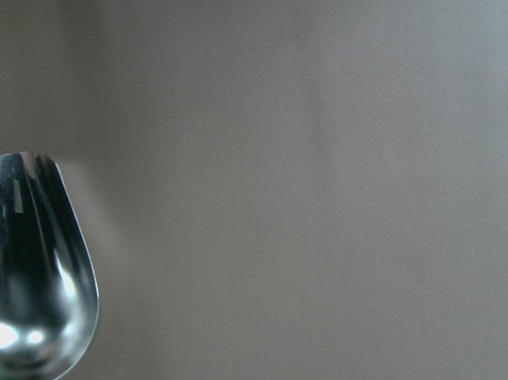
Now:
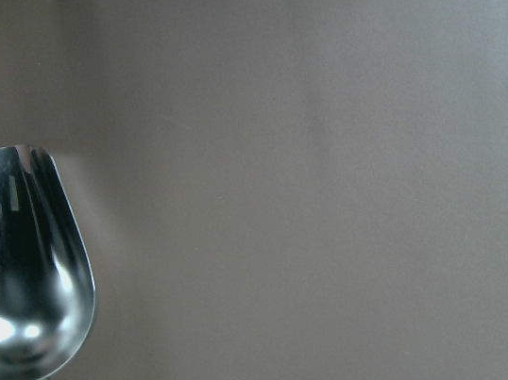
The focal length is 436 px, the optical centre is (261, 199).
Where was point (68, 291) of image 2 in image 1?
[71, 297]
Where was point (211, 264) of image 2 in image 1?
[213, 271]
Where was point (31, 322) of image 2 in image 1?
[34, 327]
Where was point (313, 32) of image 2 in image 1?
[316, 41]
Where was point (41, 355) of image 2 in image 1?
[44, 361]
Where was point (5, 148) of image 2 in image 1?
[9, 155]
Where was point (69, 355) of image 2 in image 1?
[73, 362]
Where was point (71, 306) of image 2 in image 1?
[74, 312]
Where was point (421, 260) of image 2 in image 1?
[422, 268]
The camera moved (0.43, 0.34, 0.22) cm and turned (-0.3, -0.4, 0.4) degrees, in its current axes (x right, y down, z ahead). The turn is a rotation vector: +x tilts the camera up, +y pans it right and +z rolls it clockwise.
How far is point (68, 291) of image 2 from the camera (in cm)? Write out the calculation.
In image 1: (71, 297)
Lens distortion: small
Corrected for the turn = (71, 297) rotated by (0.3, 0.4, -0.4) degrees = (76, 296)
Disparity in x = 76 - 68 = 8 px, too small to triangulate
Depth by eye ≈ 27.7 cm
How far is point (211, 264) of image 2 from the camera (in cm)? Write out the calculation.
In image 1: (213, 271)
Lens distortion: small
Corrected for the turn = (213, 271) rotated by (0.3, 0.4, -0.4) degrees = (217, 269)
Disparity in x = 217 - 211 = 6 px, too small to triangulate
Depth by eye ≈ 30.9 cm
